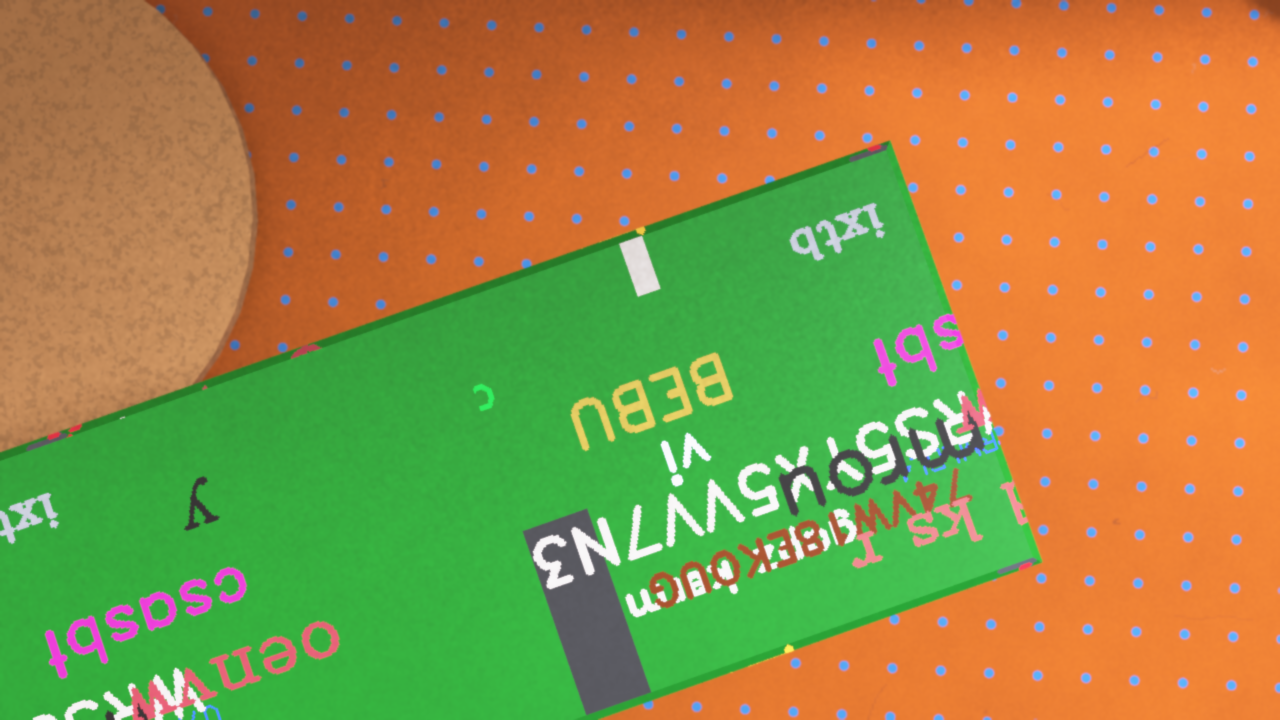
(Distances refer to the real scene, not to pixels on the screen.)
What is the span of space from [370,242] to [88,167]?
53 mm

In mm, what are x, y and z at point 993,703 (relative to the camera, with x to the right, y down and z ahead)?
(65, 63, 293)

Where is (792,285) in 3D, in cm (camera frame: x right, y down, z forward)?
(1.3, -0.6, 13.5)

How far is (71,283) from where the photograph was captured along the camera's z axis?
0.29 meters

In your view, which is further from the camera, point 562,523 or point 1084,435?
point 1084,435

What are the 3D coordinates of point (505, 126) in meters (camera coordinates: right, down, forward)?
(-0.025, -0.043, 0.298)

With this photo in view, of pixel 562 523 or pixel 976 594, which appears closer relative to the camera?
pixel 562 523

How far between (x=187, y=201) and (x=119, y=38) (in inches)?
1.29

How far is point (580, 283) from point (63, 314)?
0.614 feet

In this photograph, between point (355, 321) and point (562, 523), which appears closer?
point (562, 523)

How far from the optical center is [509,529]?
13.4 centimetres

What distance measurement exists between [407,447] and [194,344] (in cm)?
17.0

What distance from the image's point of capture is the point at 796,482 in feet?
0.44

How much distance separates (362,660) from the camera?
0.13m

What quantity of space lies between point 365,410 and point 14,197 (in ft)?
0.61

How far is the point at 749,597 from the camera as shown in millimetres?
134

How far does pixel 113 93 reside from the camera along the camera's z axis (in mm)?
295

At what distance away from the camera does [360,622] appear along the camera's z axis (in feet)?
0.44

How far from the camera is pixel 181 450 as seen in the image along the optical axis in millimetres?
135

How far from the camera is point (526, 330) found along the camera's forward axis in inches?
5.31

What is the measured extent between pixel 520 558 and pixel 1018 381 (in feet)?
0.59
